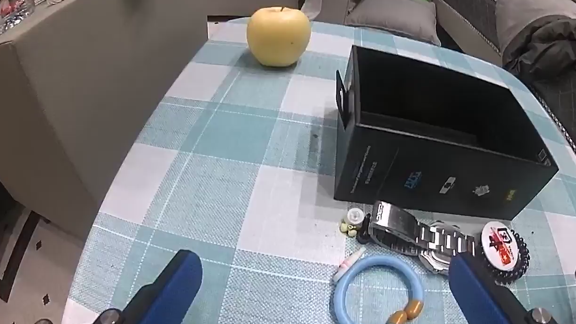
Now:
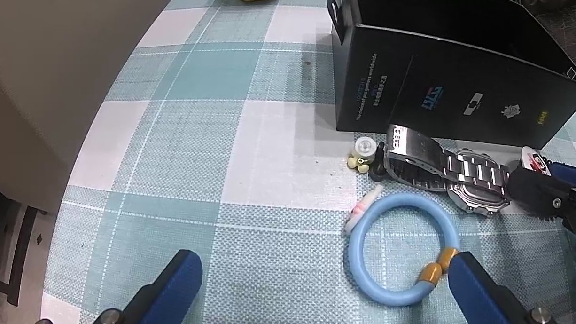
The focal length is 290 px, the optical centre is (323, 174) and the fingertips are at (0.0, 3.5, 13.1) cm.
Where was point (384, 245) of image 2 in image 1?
[362, 294]
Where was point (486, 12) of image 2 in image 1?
[476, 96]
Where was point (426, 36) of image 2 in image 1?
[410, 134]
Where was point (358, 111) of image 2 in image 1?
[352, 186]
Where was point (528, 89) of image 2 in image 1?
[498, 173]
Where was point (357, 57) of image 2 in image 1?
[355, 147]
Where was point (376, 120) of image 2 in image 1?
[366, 194]
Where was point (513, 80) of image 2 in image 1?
[484, 166]
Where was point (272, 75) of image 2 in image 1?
[285, 145]
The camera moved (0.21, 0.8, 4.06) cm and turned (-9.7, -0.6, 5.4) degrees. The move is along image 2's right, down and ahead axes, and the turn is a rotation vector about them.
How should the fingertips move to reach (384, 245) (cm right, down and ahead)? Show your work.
In image 1: (362, 294)
Lens distortion: too large to triangulate
Depth by eye ≈ 13.7 cm
Right of the camera ≈ 3.0 cm
Down from the camera ≈ 3.5 cm
Offset = (right, down, depth) − fingertips = (3.0, 3.5, 13.7) − (0.0, 3.5, 13.1) = (3.0, 0.0, 0.6) cm
Between the fingers? maybe
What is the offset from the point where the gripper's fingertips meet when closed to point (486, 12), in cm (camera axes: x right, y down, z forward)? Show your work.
In image 1: (476, 96)
Lens distortion: too large to triangulate
Depth by eye ≈ 19.8 cm
Right of the camera ≈ 14.6 cm
Down from the camera ≈ -14.4 cm
Offset = (right, down, depth) − fingertips = (14.6, -14.4, 19.8) − (0.0, 3.5, 13.1) = (14.6, -17.9, 6.7) cm
Between the fingers? no
